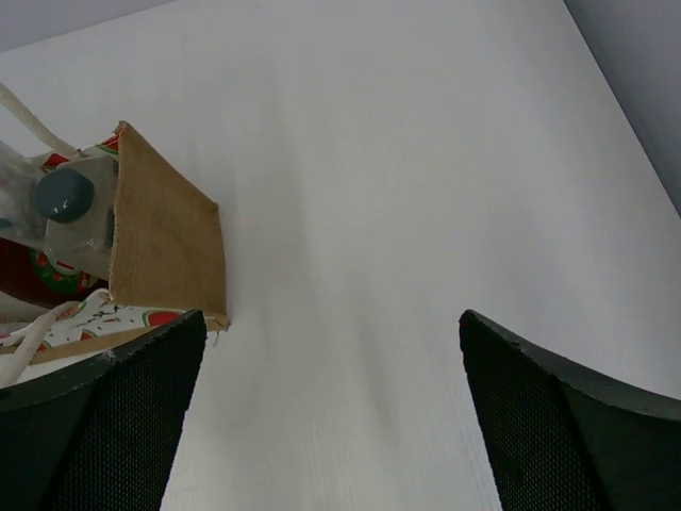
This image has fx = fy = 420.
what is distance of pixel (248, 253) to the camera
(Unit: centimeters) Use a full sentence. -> The z-distance from the camera to pixel (248, 253) is 42.8 centimeters.
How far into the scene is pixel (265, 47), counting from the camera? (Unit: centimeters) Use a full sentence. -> Pixel (265, 47) appears at a camera distance of 51.7 centimeters.
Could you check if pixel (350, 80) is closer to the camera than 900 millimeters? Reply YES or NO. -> YES
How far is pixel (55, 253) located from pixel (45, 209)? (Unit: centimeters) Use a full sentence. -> The estimated distance from pixel (45, 209) to pixel (55, 253) is 3.1 centimeters.
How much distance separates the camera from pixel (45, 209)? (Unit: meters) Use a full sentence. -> The z-distance from the camera to pixel (45, 209) is 0.261 meters.
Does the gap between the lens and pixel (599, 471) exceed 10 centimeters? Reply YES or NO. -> NO
